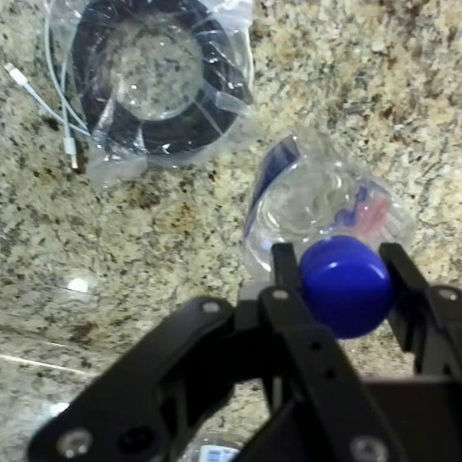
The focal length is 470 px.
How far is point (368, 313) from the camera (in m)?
0.147
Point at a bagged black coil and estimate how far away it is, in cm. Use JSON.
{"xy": [156, 138], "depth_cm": 37.1}
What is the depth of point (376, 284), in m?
0.144
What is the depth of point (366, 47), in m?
0.369
